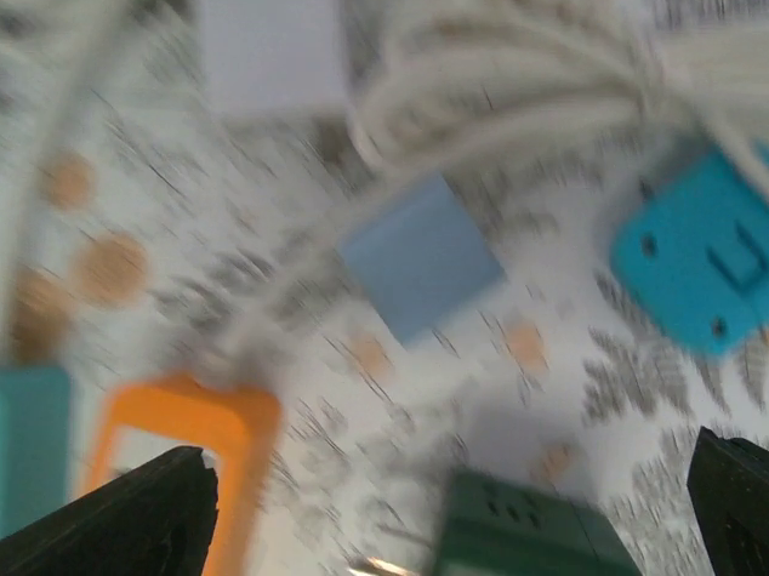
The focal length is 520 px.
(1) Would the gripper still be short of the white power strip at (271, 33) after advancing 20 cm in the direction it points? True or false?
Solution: false
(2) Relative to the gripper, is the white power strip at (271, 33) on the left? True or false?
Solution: true
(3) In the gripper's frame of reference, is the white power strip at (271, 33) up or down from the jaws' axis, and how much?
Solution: up: 7.5 cm
